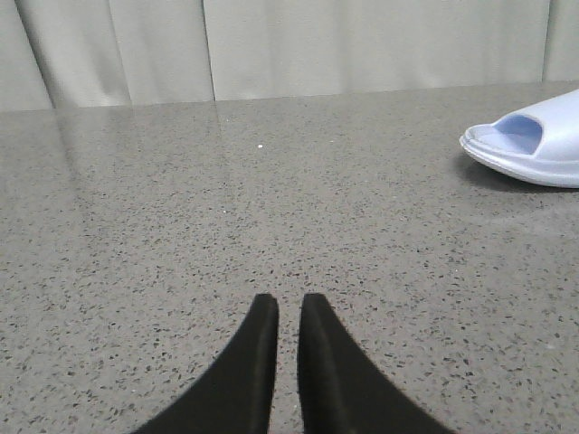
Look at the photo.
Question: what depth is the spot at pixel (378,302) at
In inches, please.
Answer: 9.0 inches or so.

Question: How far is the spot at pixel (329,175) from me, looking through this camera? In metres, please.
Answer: Depth: 0.373 metres.

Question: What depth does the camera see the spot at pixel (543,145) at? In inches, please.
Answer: Close to 12.1 inches.

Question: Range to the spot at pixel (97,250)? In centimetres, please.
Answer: It's roughly 29.3 centimetres from the lens.

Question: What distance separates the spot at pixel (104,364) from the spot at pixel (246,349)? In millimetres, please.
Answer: approx 152 millimetres

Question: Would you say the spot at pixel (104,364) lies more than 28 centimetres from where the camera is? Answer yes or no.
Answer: no

